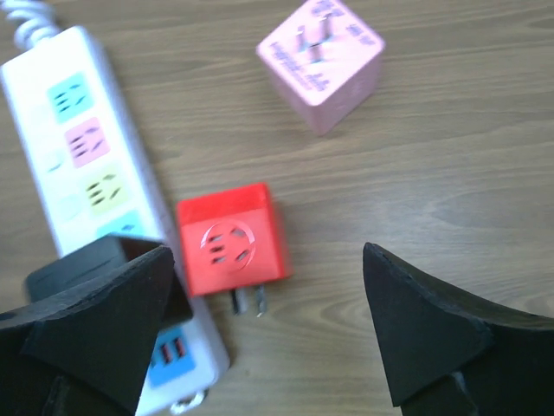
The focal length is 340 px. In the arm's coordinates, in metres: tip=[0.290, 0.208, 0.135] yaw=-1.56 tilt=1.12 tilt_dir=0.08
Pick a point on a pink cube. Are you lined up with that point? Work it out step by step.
Pink cube: at (320, 56)
Going straight down, the gripper lands at: (283, 264)
Offset right in the picture ≈ 0.027 m
Offset up in the picture ≈ 0.128 m
Picture right, in the arm's axes = (cos(yaw), sin(yaw)) = (cos(-1.56), sin(-1.56)) = (0.011, -1.000)
Picture up, in the arm's axes = (-sin(yaw), cos(yaw)) = (1.000, 0.011)
Move = offset right * picture right + offset up * picture up = 0.027 * (0.011, -1.000) + 0.128 * (1.000, 0.011) = (0.128, -0.026) m
New position = tip + move = (0.290, 0.208) + (0.128, -0.026) = (0.418, 0.182) m
Length of the move = sqrt(0.128^2 + (-0.026)^2) = 0.131 m
Lined up (within 0.02 m)? 0.131 >= 0.02, so no
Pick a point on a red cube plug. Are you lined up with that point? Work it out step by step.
Red cube plug: at (229, 229)
Going straight down, the gripper lands at: (283, 264)
Offset right in the picture ≈ -0.031 m
Offset up in the picture ≈ 0.021 m
Picture right, in the arm's axes = (cos(yaw), sin(yaw)) = (cos(-1.56), sin(-1.56)) = (0.011, -1.000)
Picture up, in the arm's axes = (-sin(yaw), cos(yaw)) = (1.000, 0.011)
Move = offset right * picture right + offset up * picture up = -0.031 * (0.011, -1.000) + 0.021 * (1.000, 0.011) = (0.021, 0.031) m
New position = tip + move = (0.290, 0.208) + (0.021, 0.031) = (0.311, 0.239) m
Length of the move = sqrt(0.021^2 + 0.031^2) = 0.037 m
Lined up (within 0.02 m)? 0.037 >= 0.02, so no
